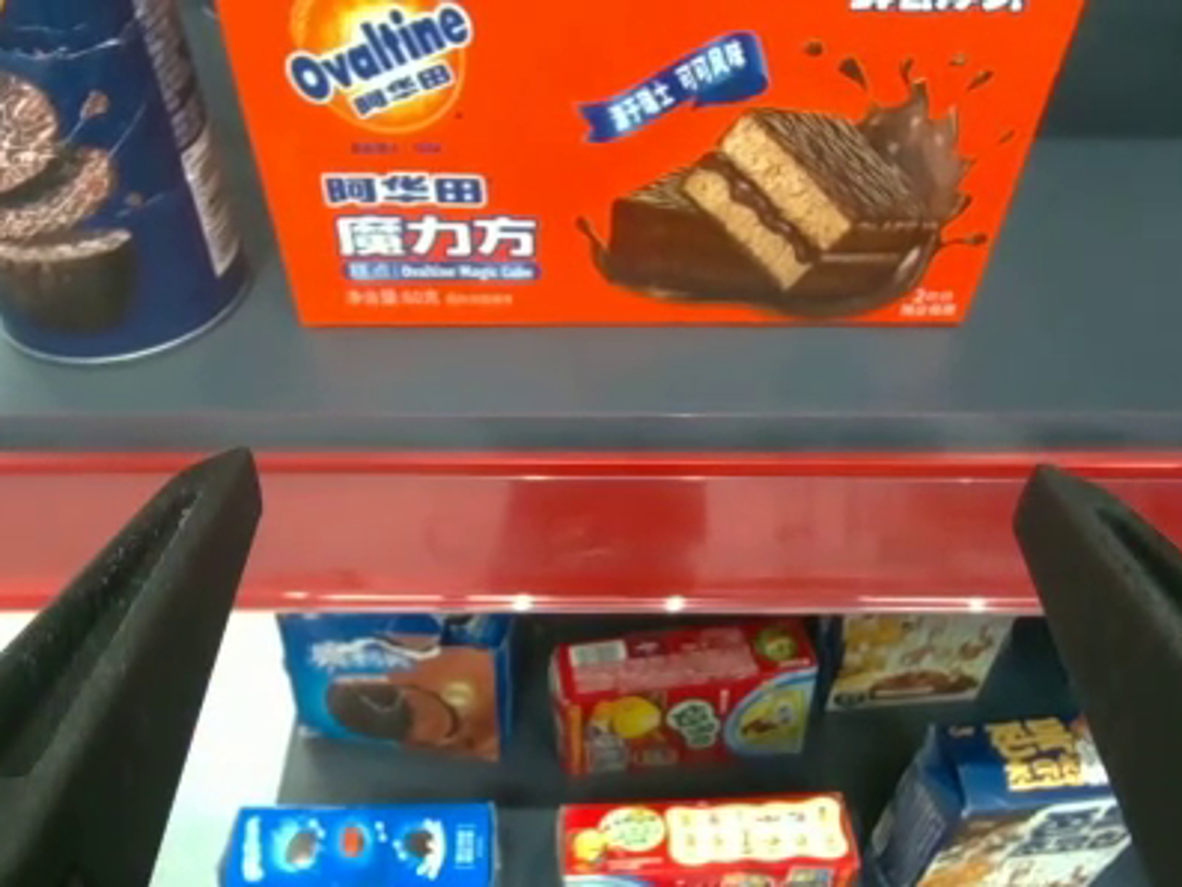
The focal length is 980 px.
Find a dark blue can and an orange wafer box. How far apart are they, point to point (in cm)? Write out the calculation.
Dark blue can: pixel (69, 165), depth: about 21.6 cm
Orange wafer box: pixel (632, 150), depth: about 21.8 cm
Difference in the image plane: about 12.6 cm
Depth difference = 21.8 - 21.6 = 0.2 cm
Total distance = sqrt(difference in the image plane^2 + depth difference^2) = sqrt(12.6^2 + 0.2^2) = 12.6 cm
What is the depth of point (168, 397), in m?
0.24
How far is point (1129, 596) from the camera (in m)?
0.10
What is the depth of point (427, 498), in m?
0.23
